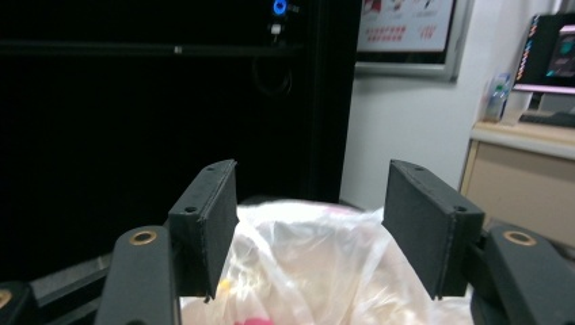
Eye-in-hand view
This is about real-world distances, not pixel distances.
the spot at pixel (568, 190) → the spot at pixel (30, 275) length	1.986 metres.
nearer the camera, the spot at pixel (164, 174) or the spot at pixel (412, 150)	The spot at pixel (164, 174).
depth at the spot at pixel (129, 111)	1.110 metres.
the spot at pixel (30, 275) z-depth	1.048 metres.
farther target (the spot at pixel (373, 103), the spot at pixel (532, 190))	The spot at pixel (373, 103).
